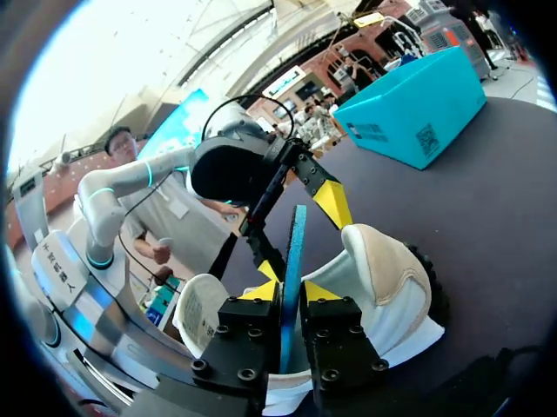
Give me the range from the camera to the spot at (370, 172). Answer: 38.0 cm
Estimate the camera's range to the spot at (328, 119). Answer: 377.2 cm
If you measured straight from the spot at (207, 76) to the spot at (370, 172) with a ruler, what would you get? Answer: 653.4 cm
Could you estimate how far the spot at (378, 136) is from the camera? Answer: 32.9 cm
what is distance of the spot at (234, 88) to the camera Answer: 510.5 cm
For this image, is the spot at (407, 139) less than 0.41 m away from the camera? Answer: Yes
